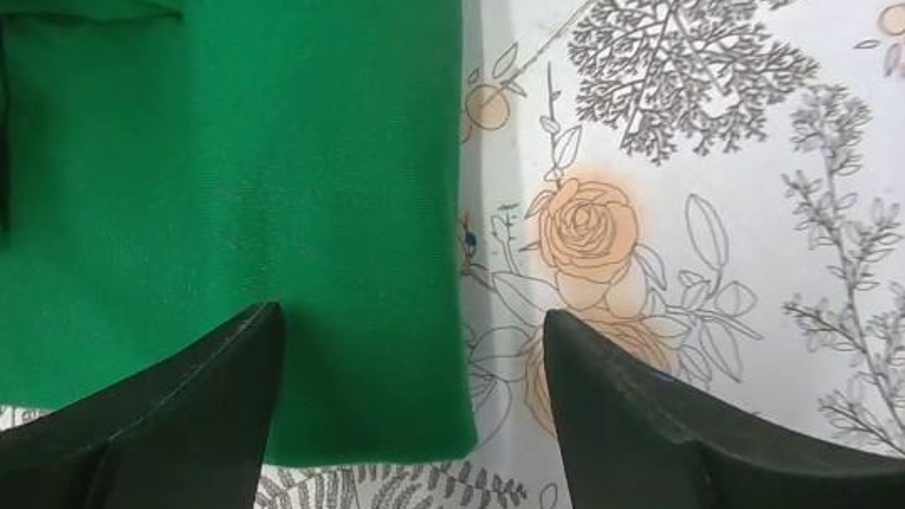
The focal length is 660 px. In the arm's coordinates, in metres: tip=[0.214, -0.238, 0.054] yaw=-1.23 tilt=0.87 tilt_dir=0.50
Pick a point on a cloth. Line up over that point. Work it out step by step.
Cloth: at (78, 81)
Going straight down, the gripper lands at: (417, 317)
Gap right in the image ≈ -0.108 m
Gap up in the image ≈ 0.065 m
Image right, in the arm's axes = (cos(yaw), sin(yaw)) = (cos(-1.23), sin(-1.23)) = (0.334, -0.942)
Image up, in the arm's axes = (-sin(yaw), cos(yaw)) = (0.942, 0.334)
Move = gap right * image right + gap up * image up = -0.108 * (0.334, -0.942) + 0.065 * (0.942, 0.334) = (0.025, 0.123) m
New position = tip + move = (0.214, -0.238) + (0.025, 0.123) = (0.239, -0.115) m
Length of the move = sqrt(0.025^2 + 0.123^2) = 0.126 m
Lined up before the move (within 0.02 m)? 0.126 >= 0.02, so no
